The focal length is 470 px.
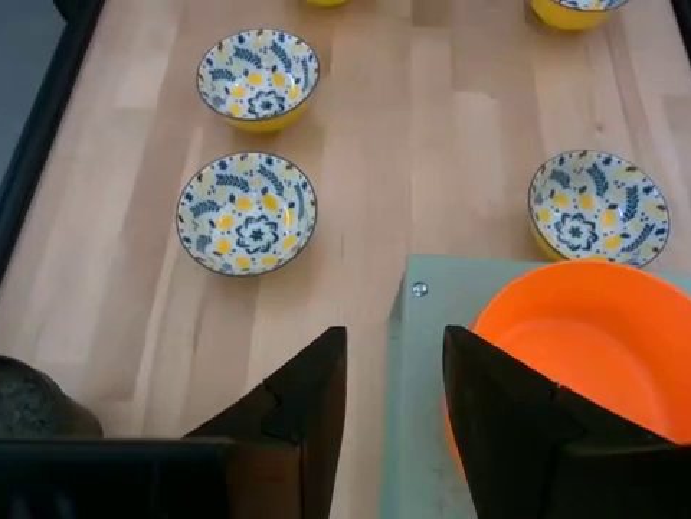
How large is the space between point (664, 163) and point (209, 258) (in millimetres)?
475

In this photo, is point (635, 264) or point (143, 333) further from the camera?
point (143, 333)

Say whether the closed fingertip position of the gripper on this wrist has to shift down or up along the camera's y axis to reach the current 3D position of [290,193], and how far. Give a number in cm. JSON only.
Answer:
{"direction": "up", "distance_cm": 8.2}

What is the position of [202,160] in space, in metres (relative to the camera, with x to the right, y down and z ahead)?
(-0.152, -0.105, 0.499)

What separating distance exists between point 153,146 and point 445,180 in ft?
1.032

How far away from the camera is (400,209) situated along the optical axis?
1.538ft

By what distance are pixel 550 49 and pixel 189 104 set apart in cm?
42.9

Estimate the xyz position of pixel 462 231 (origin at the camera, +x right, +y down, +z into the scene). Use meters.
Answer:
(0.116, -0.028, 0.457)

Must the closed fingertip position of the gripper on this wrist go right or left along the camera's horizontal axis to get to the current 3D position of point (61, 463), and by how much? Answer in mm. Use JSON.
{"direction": "left", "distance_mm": 34}

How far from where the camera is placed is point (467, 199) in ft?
1.547

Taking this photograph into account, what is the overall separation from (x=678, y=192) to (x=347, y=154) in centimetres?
34.6

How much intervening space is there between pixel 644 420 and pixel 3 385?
0.388 m

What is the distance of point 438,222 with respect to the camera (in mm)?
462

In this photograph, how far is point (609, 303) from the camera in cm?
21.3

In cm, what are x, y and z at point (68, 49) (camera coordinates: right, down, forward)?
(-32.4, -24.5, 55.1)

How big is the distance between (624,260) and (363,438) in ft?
0.902

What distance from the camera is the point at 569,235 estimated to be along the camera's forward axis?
0.441m

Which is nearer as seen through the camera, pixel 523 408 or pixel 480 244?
pixel 523 408

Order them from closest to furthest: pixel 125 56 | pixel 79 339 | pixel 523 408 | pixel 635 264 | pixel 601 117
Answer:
1. pixel 523 408
2. pixel 635 264
3. pixel 79 339
4. pixel 601 117
5. pixel 125 56

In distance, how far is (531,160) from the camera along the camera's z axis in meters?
0.489

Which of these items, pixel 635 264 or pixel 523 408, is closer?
pixel 523 408

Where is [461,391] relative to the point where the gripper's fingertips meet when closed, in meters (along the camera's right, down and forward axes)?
(0.011, 0.007, -0.014)

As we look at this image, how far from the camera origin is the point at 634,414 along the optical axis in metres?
0.210

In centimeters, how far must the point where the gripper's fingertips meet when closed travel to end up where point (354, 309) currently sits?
32.0

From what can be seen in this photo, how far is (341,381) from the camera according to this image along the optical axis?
84 mm

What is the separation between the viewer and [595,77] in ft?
1.750

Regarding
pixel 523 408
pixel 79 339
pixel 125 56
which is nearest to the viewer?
pixel 523 408
